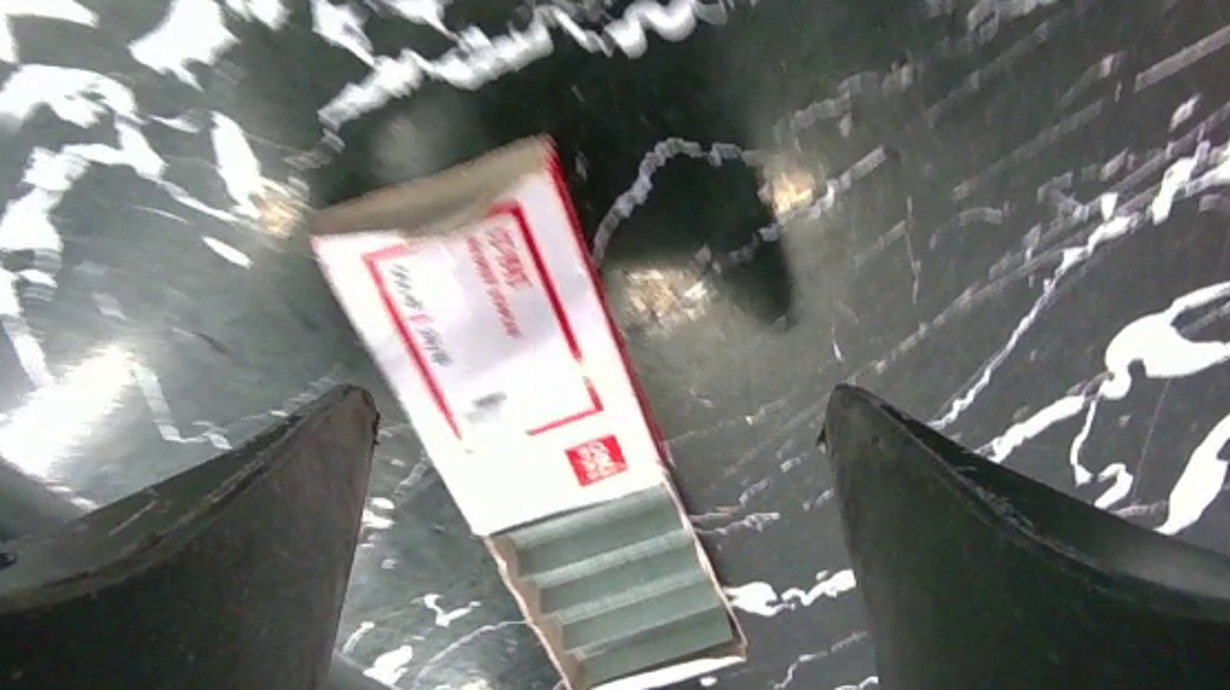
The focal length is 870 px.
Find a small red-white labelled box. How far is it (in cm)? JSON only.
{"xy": [483, 321], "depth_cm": 14.4}
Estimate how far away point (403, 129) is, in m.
0.138
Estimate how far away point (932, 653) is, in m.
0.101
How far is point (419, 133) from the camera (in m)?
0.138
